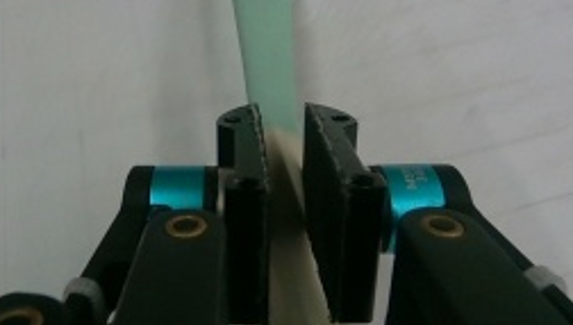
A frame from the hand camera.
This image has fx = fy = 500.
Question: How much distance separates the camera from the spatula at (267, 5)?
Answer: 15 cm.

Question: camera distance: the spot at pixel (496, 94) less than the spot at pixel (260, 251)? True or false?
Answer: False.

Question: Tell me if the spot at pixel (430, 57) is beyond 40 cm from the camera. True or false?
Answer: False.

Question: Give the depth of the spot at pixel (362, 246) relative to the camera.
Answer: 8 cm.

